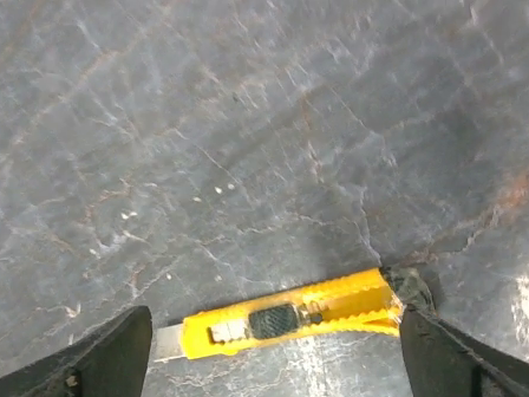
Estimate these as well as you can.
The gripper must shift which way to line up with the yellow utility knife at (367, 300), left or right?
Right.

Would moving the gripper 18 millimetres in its pointing direction leave it still before the yellow utility knife at (367, 300)?
Yes.

